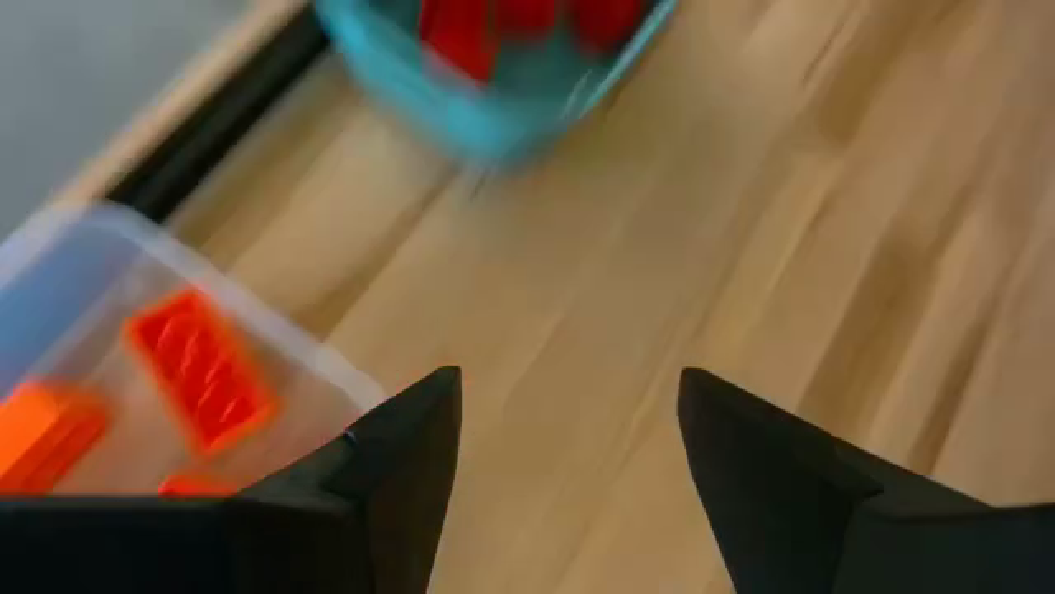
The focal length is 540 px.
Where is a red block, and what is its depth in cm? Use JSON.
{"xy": [185, 344], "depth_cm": 22.1}
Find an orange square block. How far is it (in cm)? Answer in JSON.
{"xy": [53, 418], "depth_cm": 20.7}
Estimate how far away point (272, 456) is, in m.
0.24
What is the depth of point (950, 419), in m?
0.30
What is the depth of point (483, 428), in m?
0.26
